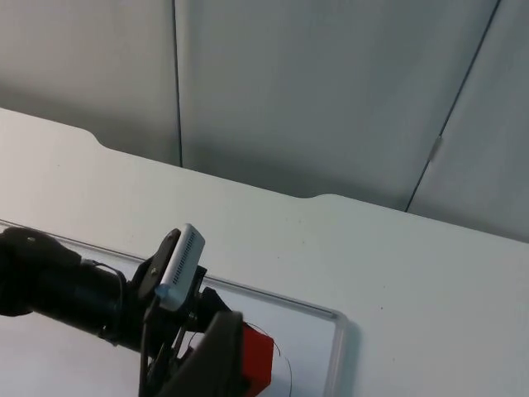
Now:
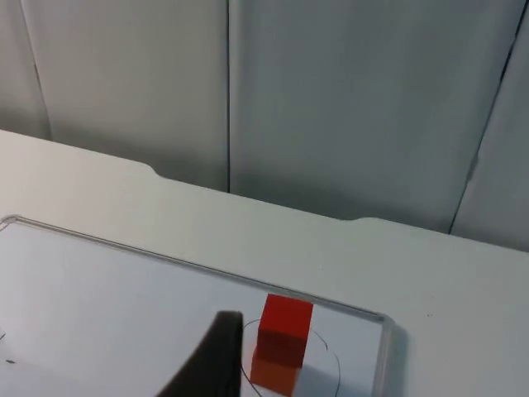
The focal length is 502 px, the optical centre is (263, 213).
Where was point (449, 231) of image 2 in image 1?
[406, 208]
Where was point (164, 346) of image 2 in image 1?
[110, 360]
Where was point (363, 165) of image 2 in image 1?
[322, 141]
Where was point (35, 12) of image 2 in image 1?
out of view
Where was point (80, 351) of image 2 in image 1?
[21, 370]
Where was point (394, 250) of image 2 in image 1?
[351, 233]
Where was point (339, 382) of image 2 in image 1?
[290, 391]
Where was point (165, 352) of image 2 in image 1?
[112, 366]
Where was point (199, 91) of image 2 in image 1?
[142, 55]
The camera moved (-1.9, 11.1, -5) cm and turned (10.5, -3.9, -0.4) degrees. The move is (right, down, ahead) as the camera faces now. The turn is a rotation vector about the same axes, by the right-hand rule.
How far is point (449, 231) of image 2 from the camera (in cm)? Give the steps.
Same point in image 1: (406, 208)
Lens distortion: small
Corrected for the turn = (406, 208) rotated by (-10.5, 3.9, 0.4) degrees = (446, 303)
Parallax in y = 303 - 231 = 72 px
Pixels from centre = 303 - 213 = 90 px
Depth = (focal length * move down - pixels from centre * move ahead) / parallax = (502 * 11.1 - 90 * (-5)) / 72 = (5572.2 - (-450)) / 72 = 6022.2 / 72 = 83.6 cm
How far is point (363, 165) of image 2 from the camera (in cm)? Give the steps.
Same point in image 1: (322, 141)
Lens distortion: small
Corrected for the turn = (322, 141) rotated by (-10.5, 3.9, 0.4) degrees = (357, 234)
Parallax in y = 234 - 165 = 69 px
Pixels from centre = 234 - 213 = 21 px
Depth = (focal length * move down - pixels from centre * move ahead) / parallax = (502 * 11.1 - 21 * (-5)) / 69 = (5572.2 - (-105)) / 69 = 5677.2 / 69 = 82.3 cm
